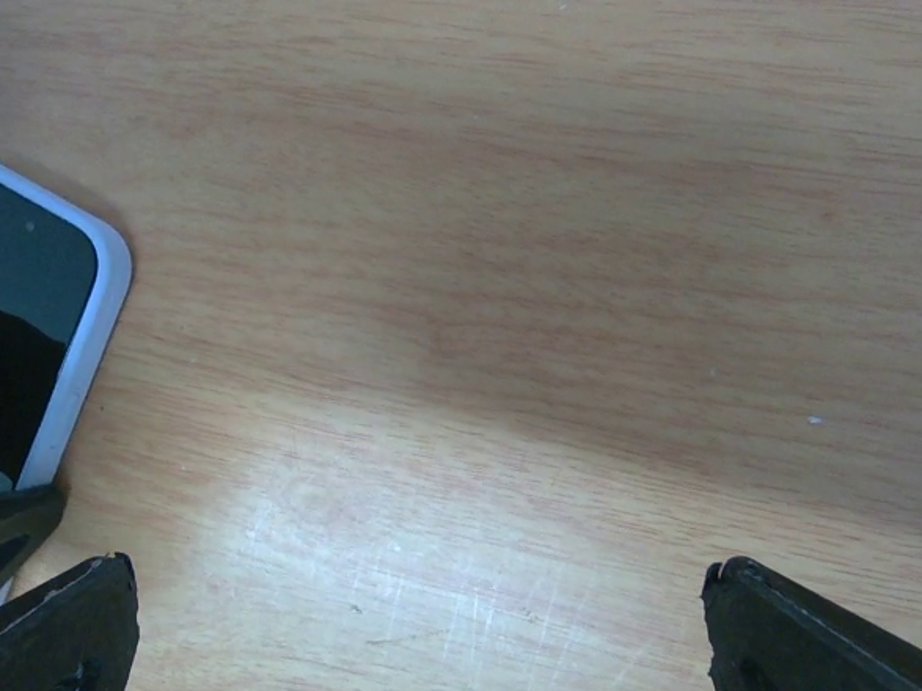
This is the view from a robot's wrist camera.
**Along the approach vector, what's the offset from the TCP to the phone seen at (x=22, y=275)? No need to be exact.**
4in or so.

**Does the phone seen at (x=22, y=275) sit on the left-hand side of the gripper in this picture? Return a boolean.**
True

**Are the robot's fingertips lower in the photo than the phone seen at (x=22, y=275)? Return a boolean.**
True.

